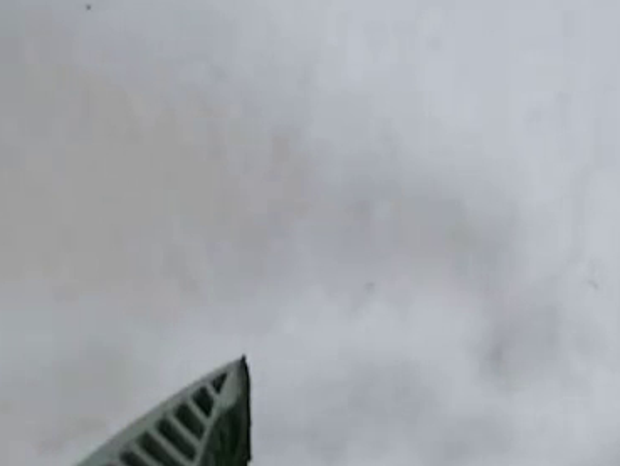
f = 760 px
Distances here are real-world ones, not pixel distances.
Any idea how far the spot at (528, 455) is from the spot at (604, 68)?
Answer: 2.9 inches
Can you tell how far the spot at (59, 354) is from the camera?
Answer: 5.4 inches
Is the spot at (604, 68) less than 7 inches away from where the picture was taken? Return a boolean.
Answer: True
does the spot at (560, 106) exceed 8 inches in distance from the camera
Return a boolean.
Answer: False
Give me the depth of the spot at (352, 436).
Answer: 5.5 inches
